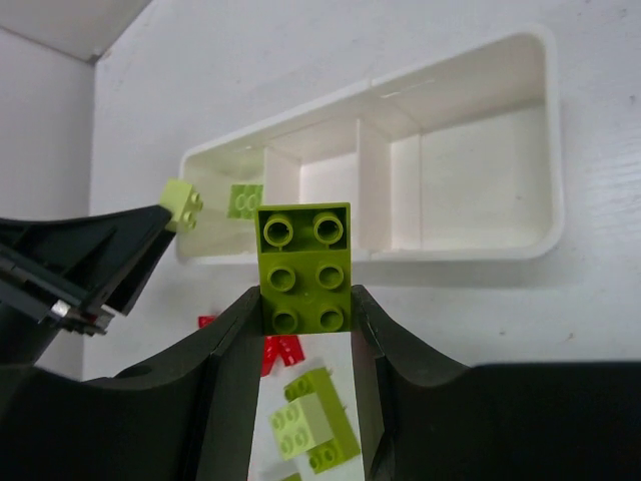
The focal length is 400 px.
With x counting up from the image's left edge, would assigning the lime yellow-green studded plastic brick located at <181, 199>'s x to the green brick located at <298, 425> by mistake give an x that is too small or too large?
[a] too small
[b] too large
Answer: a
If a tracker's offset is estimated x minus true x (rightward positive), and it put the estimate on the lime yellow-green studded plastic brick located at <181, 199> when the truth was the green brick located at <298, 425>, is the offset negative or positive?
[a] negative
[b] positive
Answer: a
